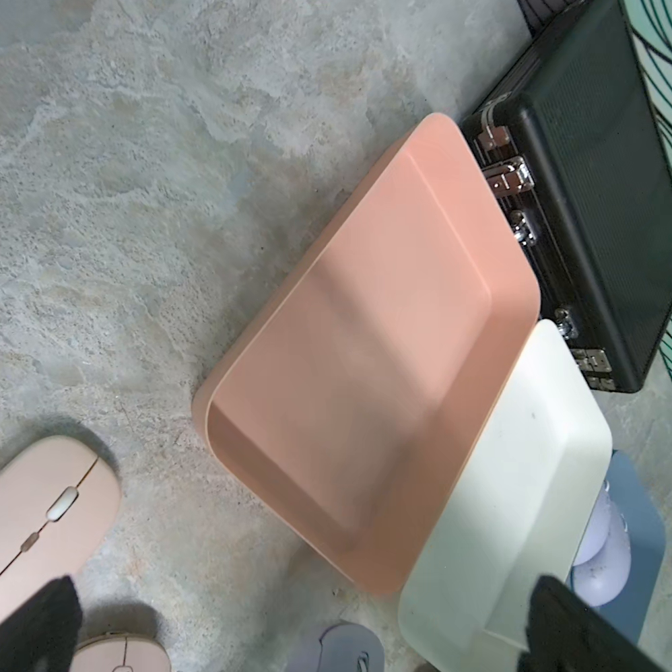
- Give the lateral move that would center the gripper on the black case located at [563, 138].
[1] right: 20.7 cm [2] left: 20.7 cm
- 1
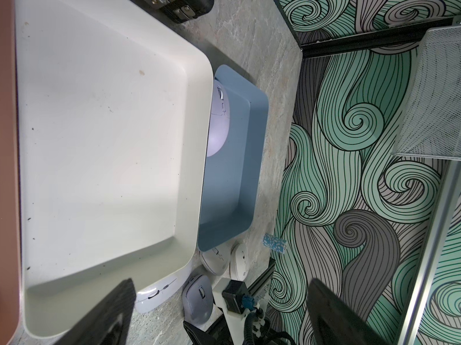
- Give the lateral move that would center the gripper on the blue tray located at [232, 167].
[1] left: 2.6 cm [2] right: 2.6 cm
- 2
